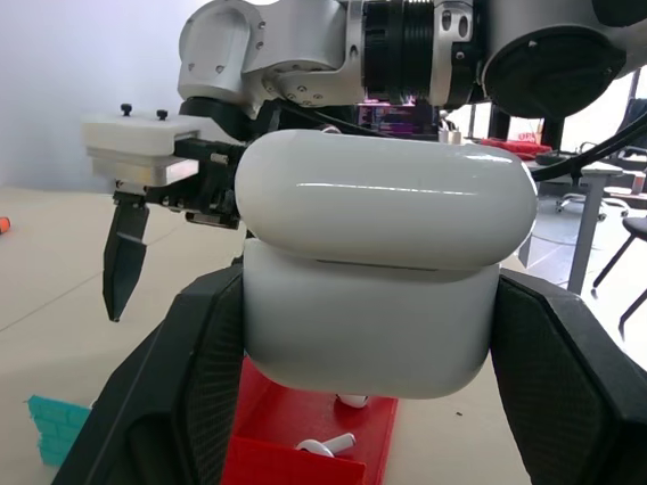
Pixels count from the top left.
In this image, is the surface at (x=313, y=133) over 18 cm away from the camera?
A) Yes
B) No
Answer: B) No
the camera and the surface at (x=232, y=21) more than 40 cm apart?
A) Yes
B) No
Answer: B) No
Now find how far the surface at (x=586, y=325) is from the surface at (x=576, y=19).
A) 54.1 cm
B) 19.5 cm
C) 38.5 cm
D) 27.4 cm
Answer: B) 19.5 cm
Find the distance between the surface at (x=112, y=385) and the camera.
A) 4.3 cm
B) 6.3 cm
C) 2.9 cm
Answer: B) 6.3 cm
